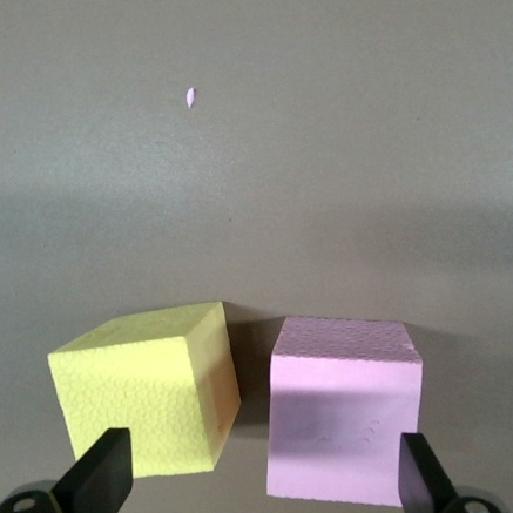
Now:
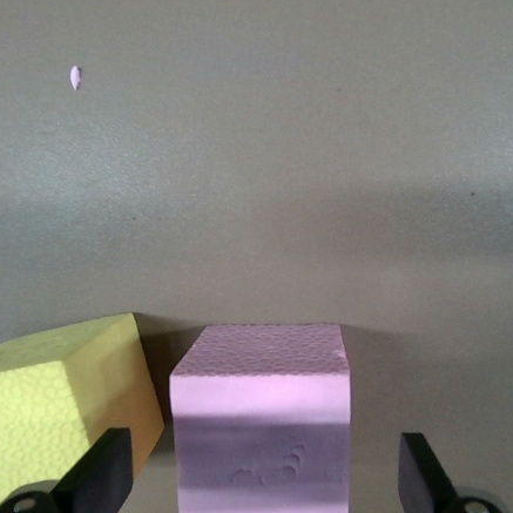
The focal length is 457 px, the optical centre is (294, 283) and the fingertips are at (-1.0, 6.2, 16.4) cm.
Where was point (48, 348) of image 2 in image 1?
[161, 326]
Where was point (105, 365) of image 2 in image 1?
[207, 344]
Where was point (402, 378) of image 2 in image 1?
[454, 374]
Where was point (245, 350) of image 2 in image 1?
[327, 339]
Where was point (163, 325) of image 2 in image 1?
[246, 314]
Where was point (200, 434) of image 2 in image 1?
[292, 406]
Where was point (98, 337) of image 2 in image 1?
[203, 319]
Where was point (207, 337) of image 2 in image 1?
[290, 326]
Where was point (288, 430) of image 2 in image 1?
[367, 407]
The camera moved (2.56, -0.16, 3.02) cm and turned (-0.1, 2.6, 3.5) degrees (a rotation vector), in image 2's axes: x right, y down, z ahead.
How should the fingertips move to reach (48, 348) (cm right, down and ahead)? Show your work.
Match in image 1: (161, 326)
Lens distortion: small
Corrected for the turn = (161, 326) rotated by (0.1, -2.6, -3.5) degrees = (141, 335)
Parallax in x = 141 - 48 = 93 px
Pixels from centre = 141 - 294 = -153 px
Depth = (focal length * move right - pixels from centre * move ahead) / parallax = (457 * 2.56 - (-153) * 3.02) / 93 = (1169.92 - (-462.06)) / 93 = 1631.98 / 93 = 17.5 cm
Right of the camera = (x - centre x) * depth / focal length = (48 - 294) * 17.5 / 457 = -9.4 cm
Down from the camera = (y - centre y) * depth / focal length = (348 - 283) * 17.5 / 457 = 2.5 cm
Offset = (right, down, depth) - fingertips = (-9.4, 2.5, 17.5) - (-1.0, 6.2, 16.4) = (-8.4, -3.7, 1.1) cm
Between the fingers? no
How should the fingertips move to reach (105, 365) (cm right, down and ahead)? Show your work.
Match in image 1: (207, 344)
Lens distortion: small
Corrected for the turn = (207, 344) rotated by (0.1, -2.6, -3.5) degrees = (189, 350)
Parallax in x = 189 - 105 = 84 px
Pixels from centre = 189 - 294 = -105 px
Depth = (focal length * move right - pixels from centre * move ahead) / parallax = (457 * 2.56 - (-105) * 3.02) / 84 = (1169.92 - (-317.1)) / 84 = 1487.02 / 84 = 17.7 cm
Right of the camera = (x - centre x) * depth / focal length = (105 - 294) * 17.7 / 457 = -7.3 cm
Down from the camera = (y - centre y) * depth / focal length = (365 - 283) * 17.7 / 457 = 3.2 cm
Offset = (right, down, depth) - fingertips = (-7.3, 3.2, 17.7) - (-1.0, 6.2, 16.4) = (-6.3, -3.0, 1.3) cm
Between the fingers? no
